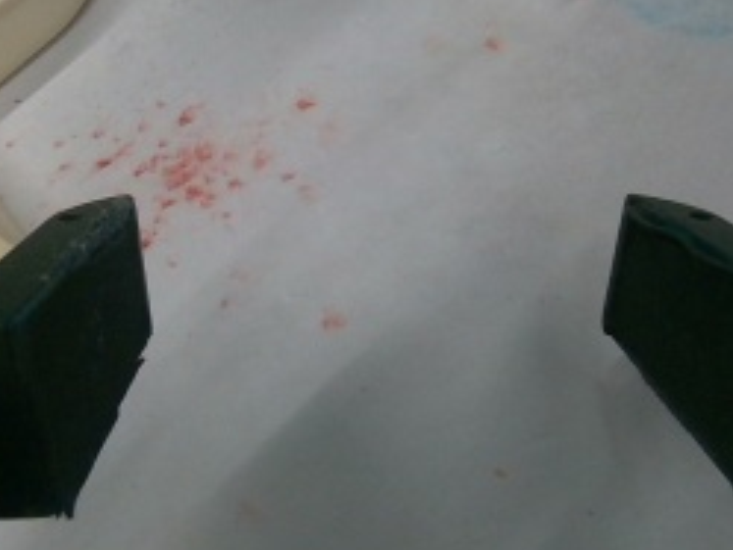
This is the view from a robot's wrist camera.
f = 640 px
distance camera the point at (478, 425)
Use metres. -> Roughly 0.110 m from the viewpoint.
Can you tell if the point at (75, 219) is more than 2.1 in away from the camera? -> Yes.
